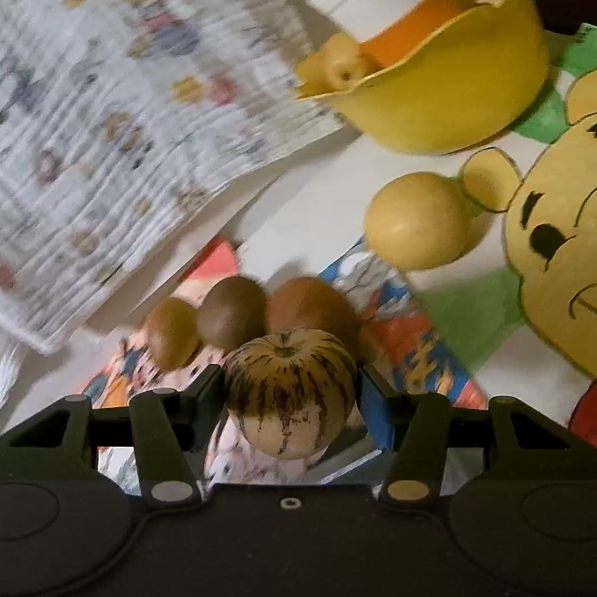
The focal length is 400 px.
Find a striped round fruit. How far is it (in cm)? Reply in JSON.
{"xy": [290, 384], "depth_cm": 12.1}
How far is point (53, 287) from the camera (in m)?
0.383
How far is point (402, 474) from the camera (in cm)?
6.1
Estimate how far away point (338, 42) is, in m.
0.275
